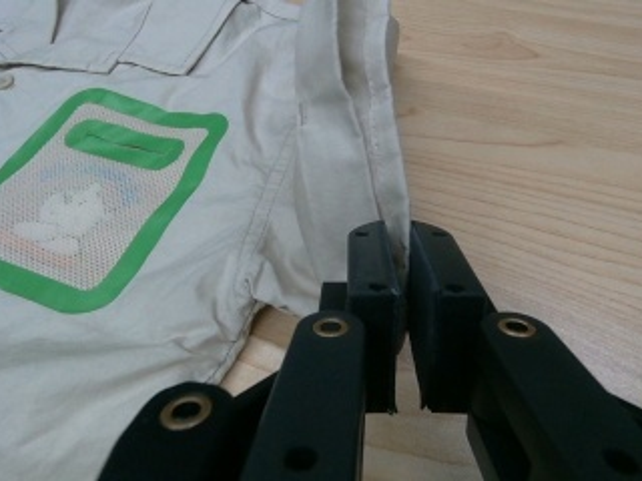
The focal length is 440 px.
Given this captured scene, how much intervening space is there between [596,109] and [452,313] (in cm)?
17.6

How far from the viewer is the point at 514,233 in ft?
0.516

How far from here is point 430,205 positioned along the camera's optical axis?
0.168 metres

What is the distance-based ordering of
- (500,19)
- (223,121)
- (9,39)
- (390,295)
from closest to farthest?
(390,295)
(223,121)
(500,19)
(9,39)

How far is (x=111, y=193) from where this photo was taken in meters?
0.194

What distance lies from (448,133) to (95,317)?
160mm

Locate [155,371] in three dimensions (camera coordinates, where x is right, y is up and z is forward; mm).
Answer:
(-52, -42, 142)

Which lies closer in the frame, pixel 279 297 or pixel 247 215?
pixel 279 297

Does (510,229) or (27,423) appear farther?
(510,229)

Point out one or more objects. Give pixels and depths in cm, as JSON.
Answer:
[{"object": "green pocket", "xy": [79, 201], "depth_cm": 19.4}]

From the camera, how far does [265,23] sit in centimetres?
26.3

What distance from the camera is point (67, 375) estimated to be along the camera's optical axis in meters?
0.145

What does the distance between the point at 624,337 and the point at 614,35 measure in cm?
18.7

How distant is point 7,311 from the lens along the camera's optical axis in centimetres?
16.6

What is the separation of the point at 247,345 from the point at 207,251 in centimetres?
4.2

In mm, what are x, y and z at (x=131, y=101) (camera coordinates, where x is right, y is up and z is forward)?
(-97, 72, 231)

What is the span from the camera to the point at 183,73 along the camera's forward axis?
0.797 ft

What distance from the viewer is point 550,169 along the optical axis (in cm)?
17.4
